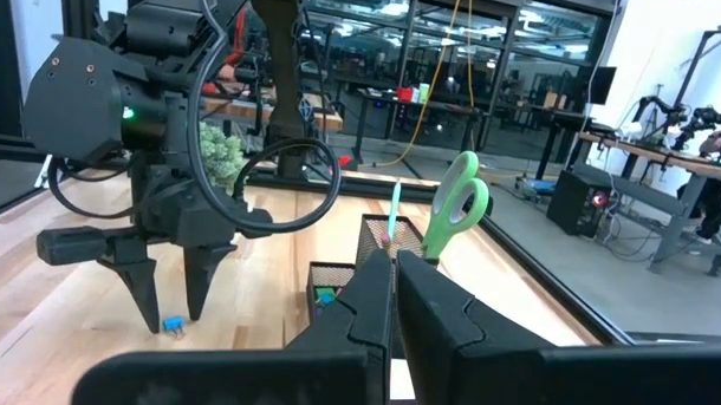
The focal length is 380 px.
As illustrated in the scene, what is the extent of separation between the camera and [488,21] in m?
4.099

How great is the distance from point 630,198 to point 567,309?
11.682 feet

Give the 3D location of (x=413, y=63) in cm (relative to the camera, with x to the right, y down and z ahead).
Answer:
(57.3, -151.7, 415.3)

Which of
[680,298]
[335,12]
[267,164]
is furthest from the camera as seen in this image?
[335,12]

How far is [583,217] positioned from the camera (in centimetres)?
320.1

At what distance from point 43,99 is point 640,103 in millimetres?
4142

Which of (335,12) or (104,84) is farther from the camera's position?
(335,12)

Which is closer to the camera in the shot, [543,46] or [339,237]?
[339,237]

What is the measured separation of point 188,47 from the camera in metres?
0.291

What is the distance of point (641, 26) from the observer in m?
3.707

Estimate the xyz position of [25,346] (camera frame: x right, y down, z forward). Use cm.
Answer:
(-26.2, 11.3, 30.2)

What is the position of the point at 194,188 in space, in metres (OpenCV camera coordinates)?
(-0.132, -0.011, 0.305)

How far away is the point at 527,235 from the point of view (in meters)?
3.095

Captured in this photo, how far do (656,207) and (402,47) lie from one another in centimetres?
275.7

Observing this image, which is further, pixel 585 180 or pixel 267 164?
pixel 585 180

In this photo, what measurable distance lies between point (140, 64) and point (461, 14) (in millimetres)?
4422

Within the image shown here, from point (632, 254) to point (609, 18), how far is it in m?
2.752

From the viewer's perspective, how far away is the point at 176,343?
1.089 feet

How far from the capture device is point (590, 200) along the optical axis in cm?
314.8

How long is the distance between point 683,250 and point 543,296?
3.364m

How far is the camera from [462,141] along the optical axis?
4552 millimetres

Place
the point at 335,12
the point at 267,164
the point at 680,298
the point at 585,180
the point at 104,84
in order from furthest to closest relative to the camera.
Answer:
the point at 335,12
the point at 585,180
the point at 680,298
the point at 267,164
the point at 104,84

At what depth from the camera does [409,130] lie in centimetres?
458.8
